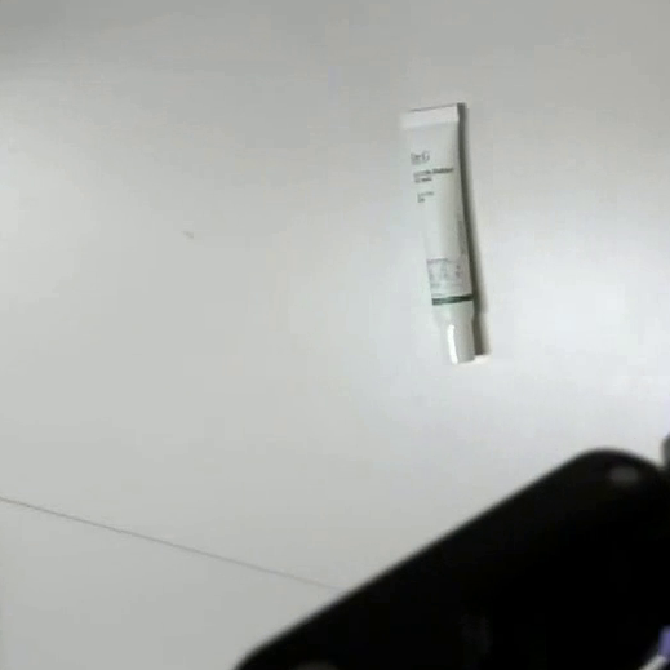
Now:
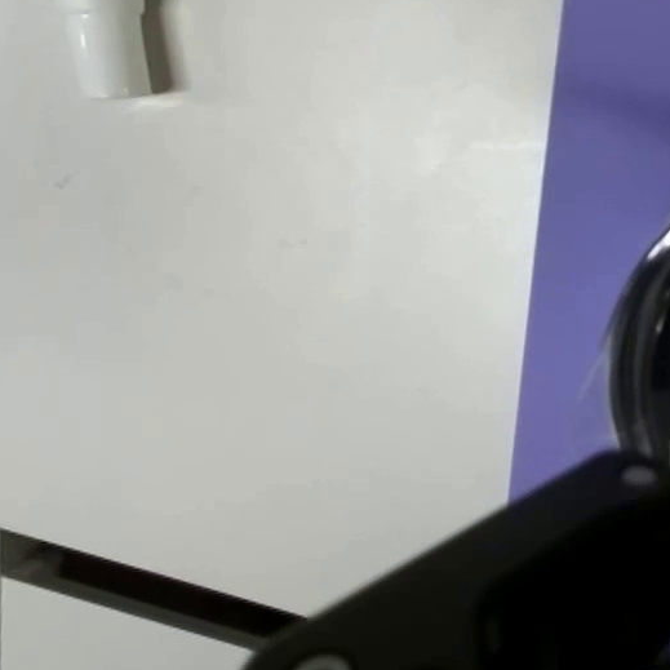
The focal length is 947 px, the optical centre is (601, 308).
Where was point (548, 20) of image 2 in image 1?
out of view
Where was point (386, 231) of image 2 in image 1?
[596, 424]
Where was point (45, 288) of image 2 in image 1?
[407, 459]
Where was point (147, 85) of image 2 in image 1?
[473, 353]
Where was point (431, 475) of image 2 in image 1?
hidden
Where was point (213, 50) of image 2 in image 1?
[506, 335]
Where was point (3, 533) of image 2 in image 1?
hidden
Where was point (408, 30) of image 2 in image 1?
[608, 323]
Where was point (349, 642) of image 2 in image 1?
on the gripper
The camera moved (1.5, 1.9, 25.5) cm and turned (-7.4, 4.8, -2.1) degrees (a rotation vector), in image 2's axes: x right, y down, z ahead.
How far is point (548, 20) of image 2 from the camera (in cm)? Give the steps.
Match in image 1: out of view, so can't triangulate
Depth ~ 26.0 cm
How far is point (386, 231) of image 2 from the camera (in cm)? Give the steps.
Match in image 1: (596, 424)
Lens distortion: small
Corrected for the turn = (596, 424) rotated by (7.4, -4.8, 2.1) degrees = (515, 300)
Parallax in x = 515 - 386 = 129 px
Pixels from centre = 515 - 601 = -86 px
Depth = (focal length * move right - pixels from centre * move ahead) / parallax = (947 * 1.5 - (-86) * 25.5) / 129 = (1420.5 - (-2193)) / 129 = 3613.5 / 129 = 28.0 cm
